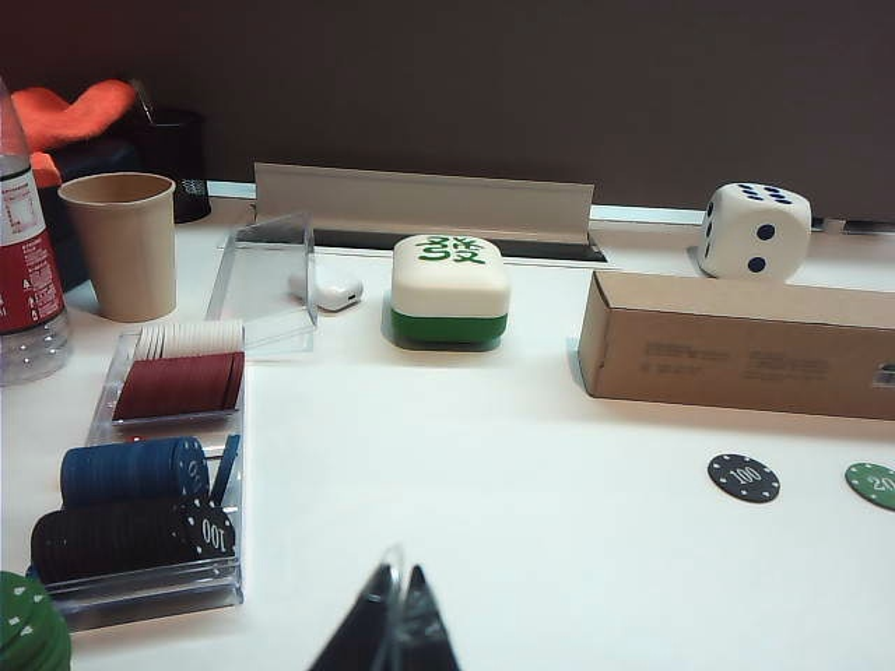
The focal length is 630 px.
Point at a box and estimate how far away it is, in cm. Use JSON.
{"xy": [741, 345], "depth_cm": 40.6}
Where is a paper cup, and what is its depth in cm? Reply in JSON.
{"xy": [123, 242], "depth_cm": 43.7}
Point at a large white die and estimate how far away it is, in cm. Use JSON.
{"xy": [755, 231], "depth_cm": 59.0}
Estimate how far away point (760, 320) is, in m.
0.398
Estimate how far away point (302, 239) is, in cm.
63.1
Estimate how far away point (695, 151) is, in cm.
71.8
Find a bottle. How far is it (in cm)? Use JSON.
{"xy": [24, 273], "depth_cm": 36.9}
